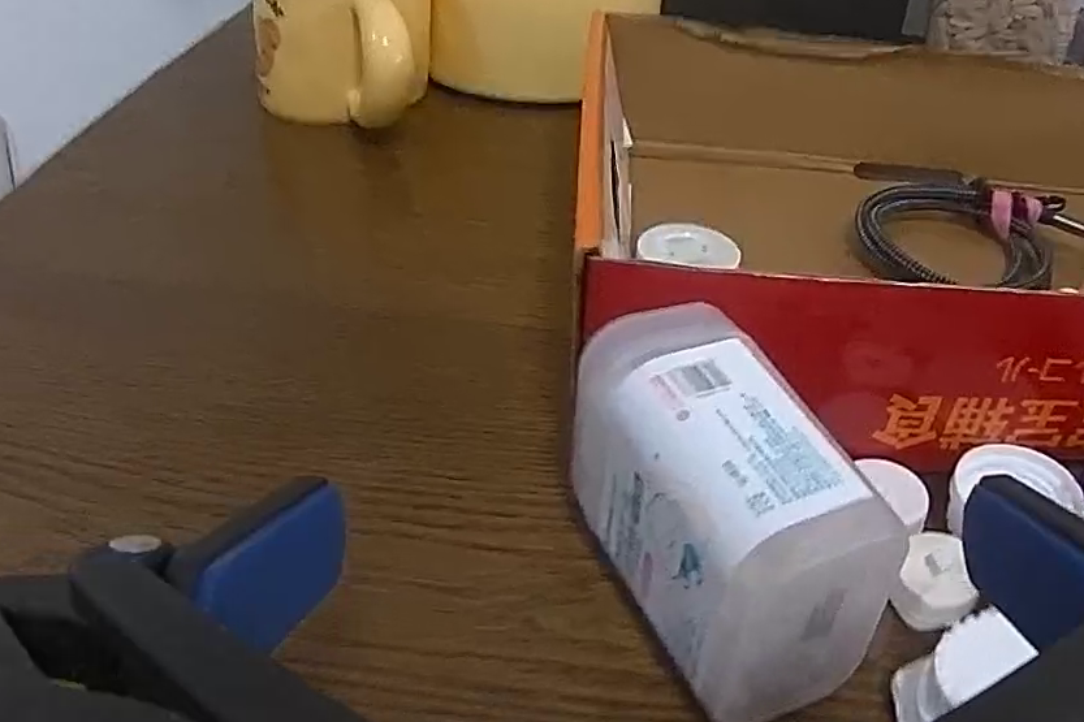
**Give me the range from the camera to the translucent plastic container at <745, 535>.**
The depth of the translucent plastic container at <745, 535> is 181 mm.

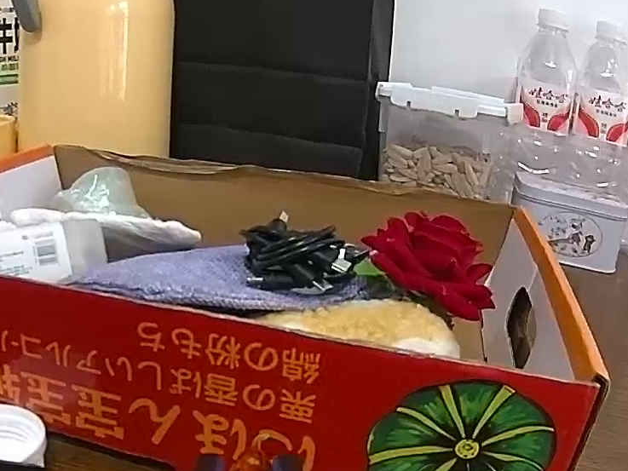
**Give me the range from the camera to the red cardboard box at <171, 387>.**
The depth of the red cardboard box at <171, 387> is 208 mm.

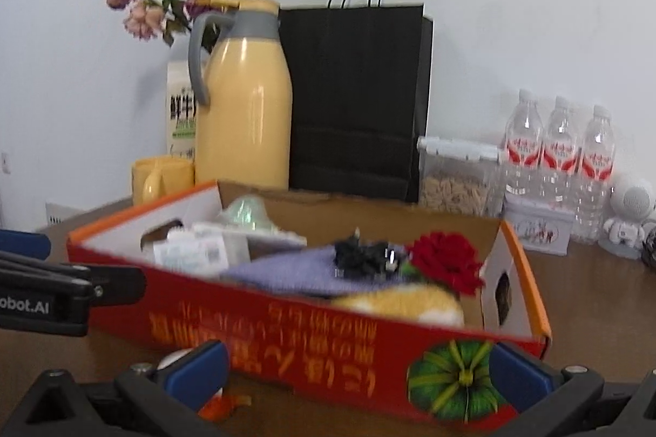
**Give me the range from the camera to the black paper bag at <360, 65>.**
The depth of the black paper bag at <360, 65> is 559 mm.

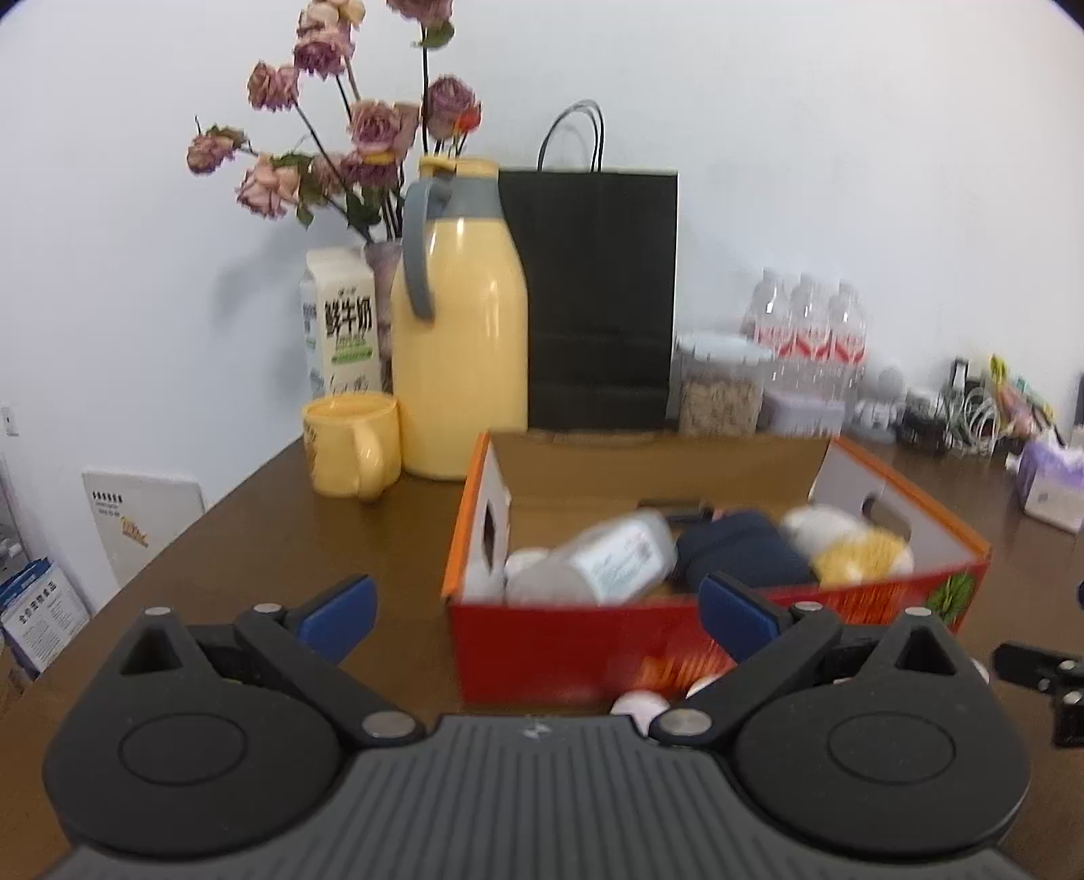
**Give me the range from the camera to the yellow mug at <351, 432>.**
The depth of the yellow mug at <351, 432> is 426 mm.

